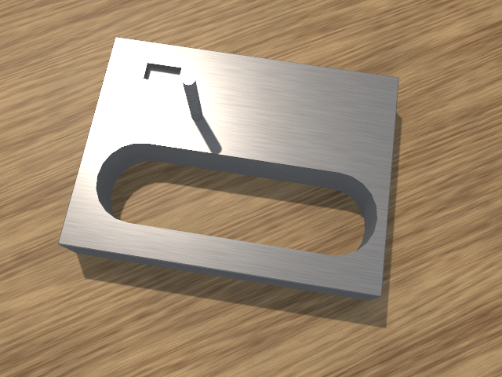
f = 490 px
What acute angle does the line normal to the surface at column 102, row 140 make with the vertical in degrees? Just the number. 0
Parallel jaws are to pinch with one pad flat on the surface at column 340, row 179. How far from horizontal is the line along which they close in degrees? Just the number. 0
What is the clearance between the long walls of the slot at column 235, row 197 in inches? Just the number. 1.8
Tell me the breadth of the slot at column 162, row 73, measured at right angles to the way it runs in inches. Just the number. 0.4
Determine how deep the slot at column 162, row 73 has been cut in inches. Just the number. 0.2
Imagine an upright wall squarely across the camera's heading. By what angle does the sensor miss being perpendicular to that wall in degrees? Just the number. 17
